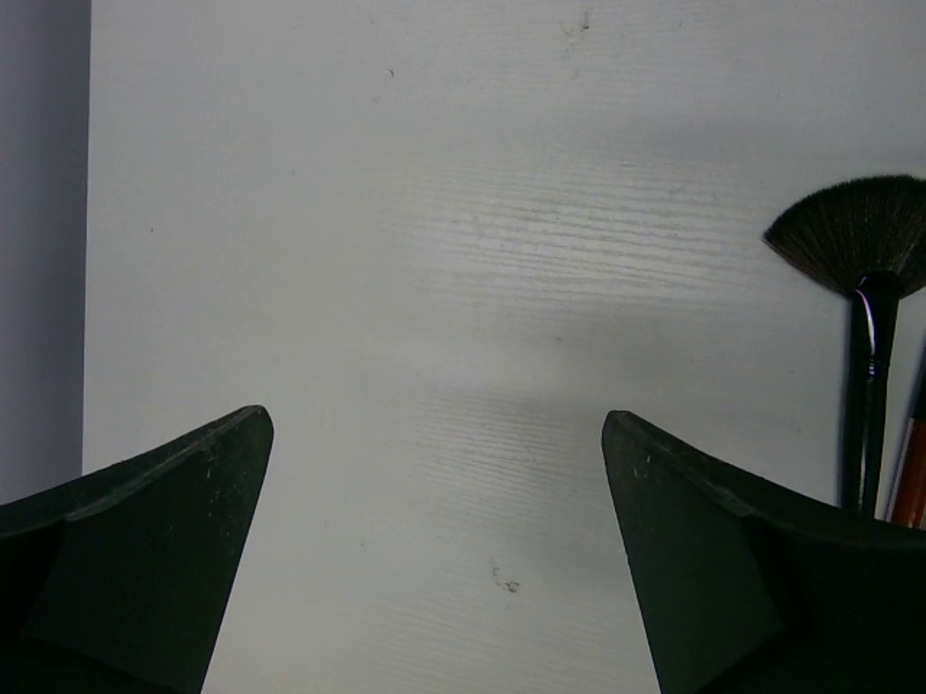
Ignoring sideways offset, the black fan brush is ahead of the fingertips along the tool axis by 10.3 centimeters.
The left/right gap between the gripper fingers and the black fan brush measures 16.8 centimeters to the right.
